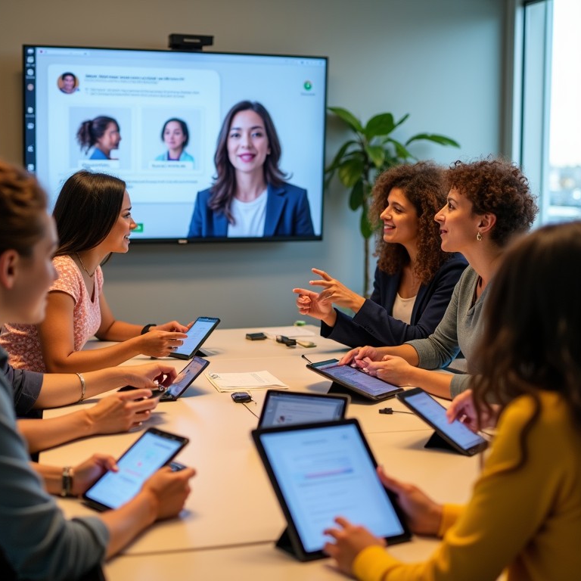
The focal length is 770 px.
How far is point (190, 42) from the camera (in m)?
4.395
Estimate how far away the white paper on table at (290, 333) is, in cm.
353.7
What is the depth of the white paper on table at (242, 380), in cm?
254.5
